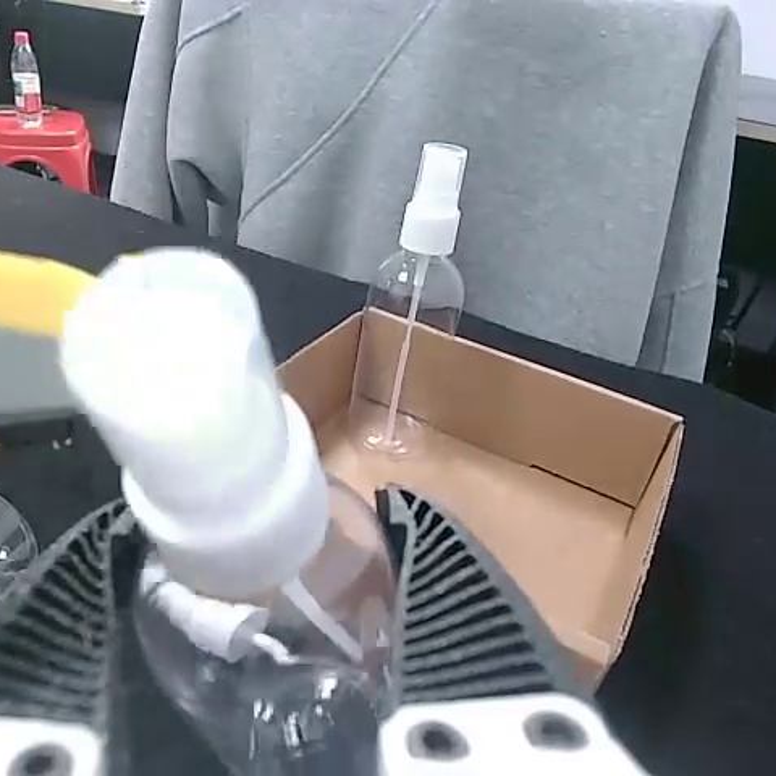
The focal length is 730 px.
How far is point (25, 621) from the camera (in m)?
0.097
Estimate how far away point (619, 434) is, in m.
0.315
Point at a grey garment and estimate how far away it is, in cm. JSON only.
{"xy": [429, 113], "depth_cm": 56.4}
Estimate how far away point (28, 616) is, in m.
0.098
